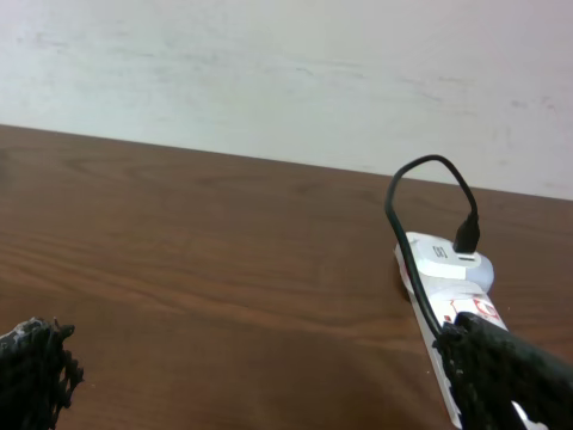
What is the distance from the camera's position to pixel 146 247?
1.260 feet

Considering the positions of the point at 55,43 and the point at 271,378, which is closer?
the point at 271,378

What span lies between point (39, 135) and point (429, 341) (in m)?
0.637

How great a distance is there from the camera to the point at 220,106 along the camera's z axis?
578 mm

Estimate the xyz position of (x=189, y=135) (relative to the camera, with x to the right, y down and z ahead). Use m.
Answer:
(-0.156, -0.126, 0.603)

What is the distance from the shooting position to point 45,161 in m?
0.523

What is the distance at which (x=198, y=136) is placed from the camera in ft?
1.978

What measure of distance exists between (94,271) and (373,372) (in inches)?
10.01

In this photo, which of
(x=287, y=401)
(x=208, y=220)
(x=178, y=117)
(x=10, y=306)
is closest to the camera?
(x=287, y=401)

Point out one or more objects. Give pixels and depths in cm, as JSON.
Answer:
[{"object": "white wall", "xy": [226, 72], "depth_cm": 55.3}]

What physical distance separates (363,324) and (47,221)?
0.345 m

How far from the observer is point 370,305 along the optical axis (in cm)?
35.2

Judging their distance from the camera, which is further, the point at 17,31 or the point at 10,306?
the point at 17,31

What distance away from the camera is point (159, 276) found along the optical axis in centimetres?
35.0

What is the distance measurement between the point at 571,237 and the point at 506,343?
0.506 metres

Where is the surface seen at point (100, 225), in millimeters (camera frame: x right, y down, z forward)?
(-205, 11, 408)

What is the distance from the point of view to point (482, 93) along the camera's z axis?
55.6cm

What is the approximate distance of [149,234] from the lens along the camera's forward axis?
403 millimetres
